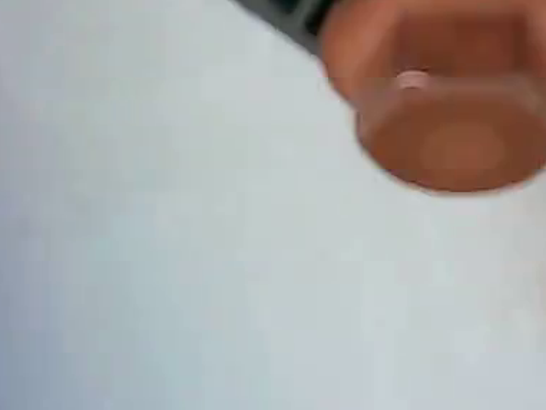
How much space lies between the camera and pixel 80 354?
0.290 meters

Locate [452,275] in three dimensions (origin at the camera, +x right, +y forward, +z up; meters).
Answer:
(0.075, 0.269, -0.030)

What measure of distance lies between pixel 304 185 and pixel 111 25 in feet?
0.349

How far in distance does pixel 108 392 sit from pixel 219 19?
0.169 metres

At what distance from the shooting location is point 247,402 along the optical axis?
0.283 m

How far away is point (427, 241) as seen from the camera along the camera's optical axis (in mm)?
269

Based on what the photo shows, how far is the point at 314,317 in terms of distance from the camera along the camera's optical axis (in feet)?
0.909

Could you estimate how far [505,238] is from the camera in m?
0.266

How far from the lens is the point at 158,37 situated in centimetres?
27.6

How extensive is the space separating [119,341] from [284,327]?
73mm

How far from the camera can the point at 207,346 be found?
0.930 feet

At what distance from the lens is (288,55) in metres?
0.270

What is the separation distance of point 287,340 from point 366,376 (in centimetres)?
3.7

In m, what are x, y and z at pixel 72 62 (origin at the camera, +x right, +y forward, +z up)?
(-0.086, 0.281, 0.061)
